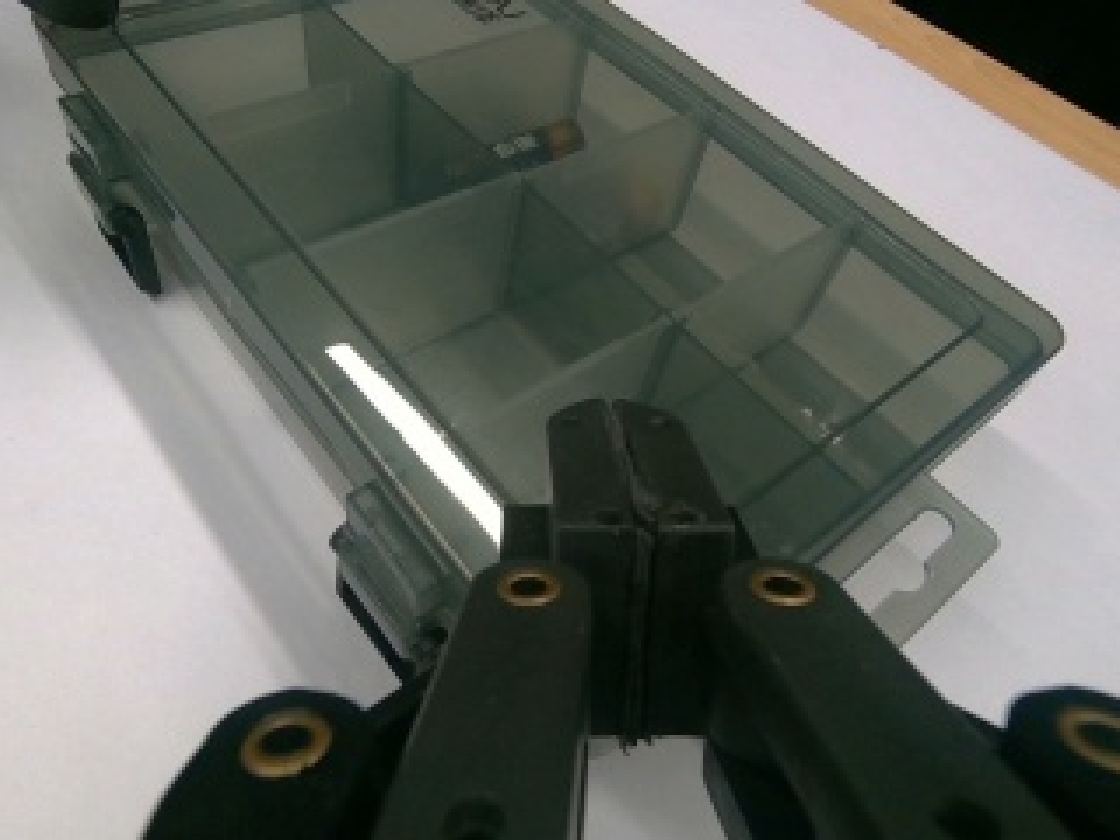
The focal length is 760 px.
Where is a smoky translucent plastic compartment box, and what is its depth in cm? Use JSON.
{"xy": [495, 225], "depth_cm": 17.0}
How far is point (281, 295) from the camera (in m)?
0.131
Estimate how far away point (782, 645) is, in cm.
6.2
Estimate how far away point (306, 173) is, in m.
0.188
